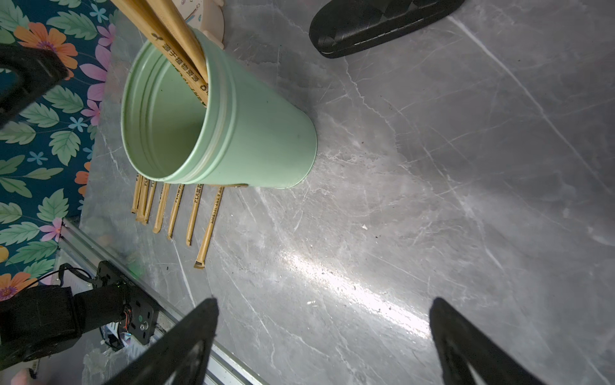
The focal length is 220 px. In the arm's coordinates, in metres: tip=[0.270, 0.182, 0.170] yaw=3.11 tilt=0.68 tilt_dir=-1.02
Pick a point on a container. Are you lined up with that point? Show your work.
Container: at (246, 141)
Going straight down, the gripper lands at: (376, 249)
Offset right in the picture ≈ -0.076 m
Offset up in the picture ≈ 0.090 m
Picture right, in the arm's axes = (cos(yaw), sin(yaw)) = (cos(3.11), sin(3.11)) = (-1.000, 0.032)
Picture up, in the arm's axes = (-sin(yaw), cos(yaw)) = (-0.032, -1.000)
Move = offset right × picture right + offset up × picture up = -0.076 × (-1.000, 0.032) + 0.090 × (-0.032, -1.000) = (0.073, -0.092) m
Goal = tip + move = (0.270, 0.182) + (0.073, -0.092) = (0.343, 0.090) m
Length of the move = √(0.073² + (-0.092)²) = 0.117 m
Lined up (within 0.02 m)? 0.117 ≥ 0.02, so no
